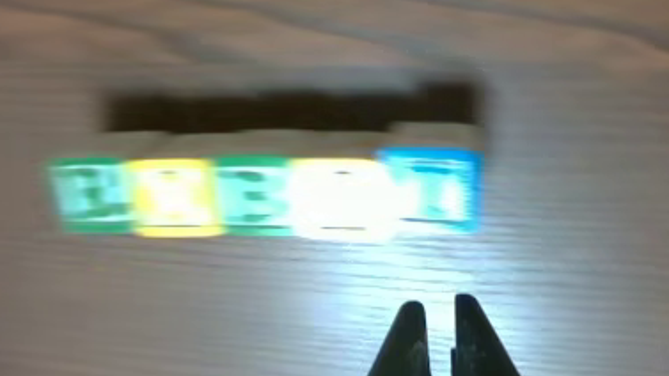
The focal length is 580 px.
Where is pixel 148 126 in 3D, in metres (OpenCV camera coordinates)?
(-0.073, -0.025, 0.242)

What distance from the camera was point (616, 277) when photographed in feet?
0.714

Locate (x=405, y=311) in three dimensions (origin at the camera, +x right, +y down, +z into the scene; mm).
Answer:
(11, 18, 87)

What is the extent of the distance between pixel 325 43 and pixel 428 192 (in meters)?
0.068

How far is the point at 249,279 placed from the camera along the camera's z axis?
0.849 ft

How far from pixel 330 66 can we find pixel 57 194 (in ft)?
0.441

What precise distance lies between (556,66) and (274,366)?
0.590 ft

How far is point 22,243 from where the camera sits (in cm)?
28.1

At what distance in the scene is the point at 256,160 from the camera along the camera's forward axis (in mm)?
201

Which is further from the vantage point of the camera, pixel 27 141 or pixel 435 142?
pixel 27 141

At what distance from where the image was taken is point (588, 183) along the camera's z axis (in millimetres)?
206

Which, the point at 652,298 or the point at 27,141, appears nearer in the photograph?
the point at 652,298

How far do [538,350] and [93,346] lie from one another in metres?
0.204

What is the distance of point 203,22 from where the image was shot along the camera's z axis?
21.9 centimetres

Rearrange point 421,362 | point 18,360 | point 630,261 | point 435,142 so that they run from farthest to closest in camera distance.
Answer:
point 18,360
point 630,261
point 435,142
point 421,362

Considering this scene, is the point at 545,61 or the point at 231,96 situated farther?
the point at 231,96

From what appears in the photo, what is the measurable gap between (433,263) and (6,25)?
7.59 inches

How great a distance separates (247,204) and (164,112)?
2.35 inches

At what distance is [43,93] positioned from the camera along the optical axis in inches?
9.76

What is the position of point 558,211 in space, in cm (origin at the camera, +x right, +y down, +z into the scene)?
(8.6, 1.0, 21.3)

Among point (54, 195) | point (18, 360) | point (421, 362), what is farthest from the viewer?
point (18, 360)

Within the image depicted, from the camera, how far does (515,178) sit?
212 millimetres

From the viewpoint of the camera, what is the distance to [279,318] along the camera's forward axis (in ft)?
0.862
